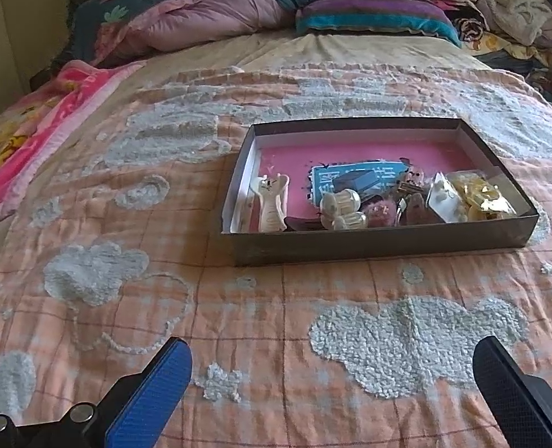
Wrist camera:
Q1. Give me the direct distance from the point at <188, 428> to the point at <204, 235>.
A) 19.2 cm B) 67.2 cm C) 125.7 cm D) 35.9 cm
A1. A

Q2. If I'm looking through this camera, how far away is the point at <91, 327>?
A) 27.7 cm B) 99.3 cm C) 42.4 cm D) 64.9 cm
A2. A

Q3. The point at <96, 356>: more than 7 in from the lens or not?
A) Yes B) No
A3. A

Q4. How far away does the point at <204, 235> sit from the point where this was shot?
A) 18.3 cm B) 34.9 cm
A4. B

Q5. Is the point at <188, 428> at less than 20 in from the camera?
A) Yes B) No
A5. A

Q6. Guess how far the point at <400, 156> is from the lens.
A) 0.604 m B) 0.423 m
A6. B

